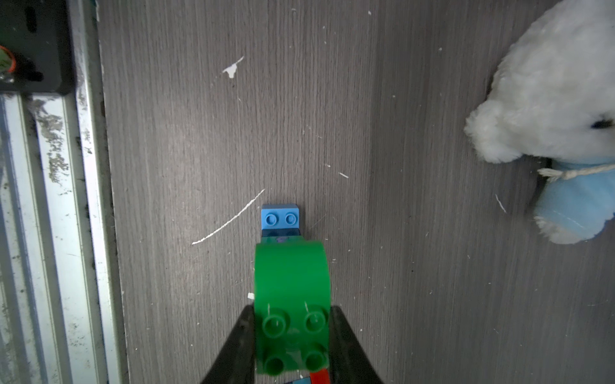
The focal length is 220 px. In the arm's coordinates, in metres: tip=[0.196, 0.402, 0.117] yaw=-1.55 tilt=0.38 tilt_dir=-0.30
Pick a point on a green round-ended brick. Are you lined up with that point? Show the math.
Green round-ended brick: pixel (292, 276)
Going straight down, the gripper lands at: (297, 316)
Gap right in the image ≈ -0.004 m
Gap up in the image ≈ 0.019 m
Image right, in the arm's axes = (cos(yaw), sin(yaw)) = (cos(-1.55), sin(-1.55)) = (0.021, -1.000)
Image up, in the arm's axes = (-sin(yaw), cos(yaw)) = (1.000, 0.021)
Move = gap right · image right + gap up · image up = -0.004 · (0.021, -1.000) + 0.019 · (1.000, 0.021) = (0.019, 0.004) m
Goal = tip + move = (0.196, 0.402) + (0.019, 0.004) = (0.215, 0.406) m
Length of the move = √(0.019² + 0.004²) = 0.019 m
Lined up (within 0.02 m)? 0.019 < 0.02, so yes
